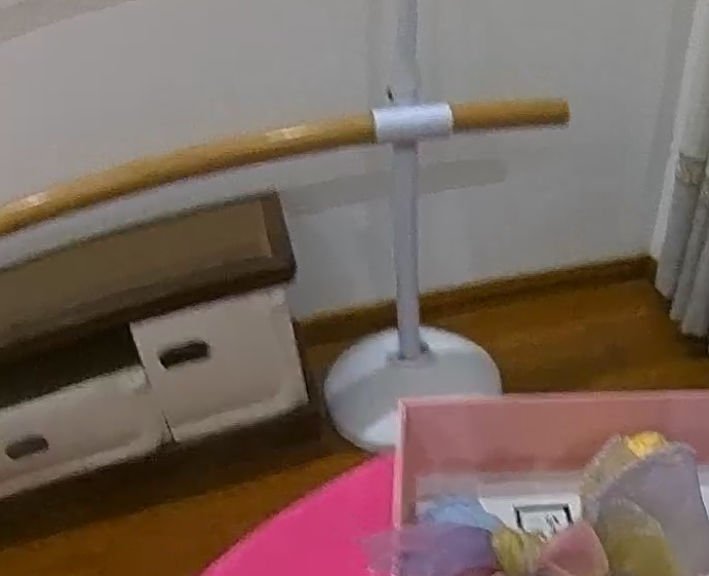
1. How far does the camera sit from point (201, 54)? Roughly is fine. Tell me briefly.
Its depth is about 118 cm.
2. Say how far point (109, 78) is from point (496, 23). Roughly is fine. Tell me briefly.
About 75 cm.
3. Based on this photo, what's the distance between point (320, 192) and point (201, 54)? Roughly is fine. Tell me briefly.
The distance is about 38 cm.
4. How far is point (91, 0) from where the picture was taken? Roughly is fine. Tell me briefly.
It's roughly 110 cm from the lens.
5. Is point (482, 11) more than 280 cm from where the picture was taken?
no
6. Between point (95, 44) and point (91, 0), what's the distance? Roughly is fine. Tell me briefly.
~9 cm
